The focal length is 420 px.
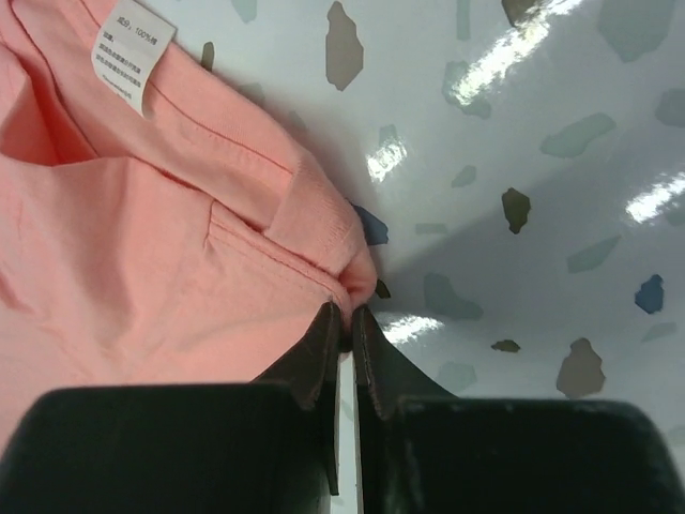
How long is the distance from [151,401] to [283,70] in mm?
123

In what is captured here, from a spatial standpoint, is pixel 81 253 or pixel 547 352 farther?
pixel 81 253

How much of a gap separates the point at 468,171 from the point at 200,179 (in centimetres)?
9.9

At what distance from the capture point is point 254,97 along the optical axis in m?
0.142

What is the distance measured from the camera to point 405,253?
13.9 cm

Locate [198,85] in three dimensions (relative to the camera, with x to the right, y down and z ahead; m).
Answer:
(-0.054, -0.063, 0.147)

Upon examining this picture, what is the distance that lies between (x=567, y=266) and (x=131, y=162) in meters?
0.170

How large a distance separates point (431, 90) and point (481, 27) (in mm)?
19

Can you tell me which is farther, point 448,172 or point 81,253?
point 81,253

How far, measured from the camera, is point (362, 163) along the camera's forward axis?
0.436ft

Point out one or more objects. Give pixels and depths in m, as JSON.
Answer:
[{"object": "white label", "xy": [132, 56], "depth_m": 0.150}]

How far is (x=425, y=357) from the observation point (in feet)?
0.499

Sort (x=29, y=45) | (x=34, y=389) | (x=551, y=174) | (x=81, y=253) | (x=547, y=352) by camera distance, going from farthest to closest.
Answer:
1. (x=34, y=389)
2. (x=81, y=253)
3. (x=29, y=45)
4. (x=547, y=352)
5. (x=551, y=174)

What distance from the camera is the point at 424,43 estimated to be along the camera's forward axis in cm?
11.1

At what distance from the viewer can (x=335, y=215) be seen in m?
0.138

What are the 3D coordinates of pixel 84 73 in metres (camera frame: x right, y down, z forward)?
(-0.106, -0.076, 0.165)

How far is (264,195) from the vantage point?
0.496 feet

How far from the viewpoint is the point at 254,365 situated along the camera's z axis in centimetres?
18.5
